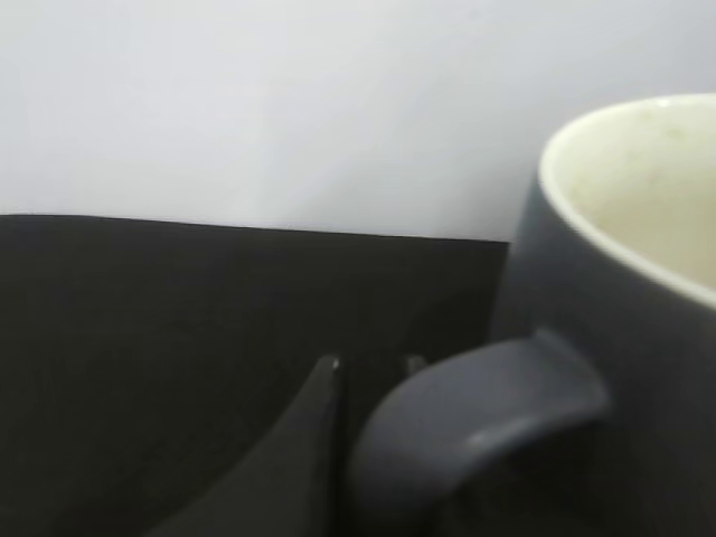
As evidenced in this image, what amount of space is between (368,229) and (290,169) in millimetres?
40

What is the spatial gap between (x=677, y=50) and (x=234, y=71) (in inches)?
5.78

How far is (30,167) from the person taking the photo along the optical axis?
0.214 m

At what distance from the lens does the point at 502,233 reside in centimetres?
22.1

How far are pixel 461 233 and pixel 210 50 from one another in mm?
115

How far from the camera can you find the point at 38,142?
0.684 ft

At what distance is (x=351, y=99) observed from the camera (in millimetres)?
194

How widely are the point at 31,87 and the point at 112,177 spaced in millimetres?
40

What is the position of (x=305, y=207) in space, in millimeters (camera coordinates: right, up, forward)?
(-21, 17, 219)

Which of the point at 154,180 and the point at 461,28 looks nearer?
the point at 461,28

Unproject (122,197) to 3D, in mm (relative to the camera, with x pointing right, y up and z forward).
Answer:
(-94, 21, 220)

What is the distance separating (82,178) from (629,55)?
0.203m

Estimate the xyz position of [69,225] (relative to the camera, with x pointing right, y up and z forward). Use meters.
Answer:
(-0.116, 0.010, 0.222)

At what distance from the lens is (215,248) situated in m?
0.214

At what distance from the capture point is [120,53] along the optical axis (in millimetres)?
189

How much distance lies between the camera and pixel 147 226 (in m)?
0.223

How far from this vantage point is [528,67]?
186 mm

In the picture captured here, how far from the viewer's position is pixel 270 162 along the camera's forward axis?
0.687ft

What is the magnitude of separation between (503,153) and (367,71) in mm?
58
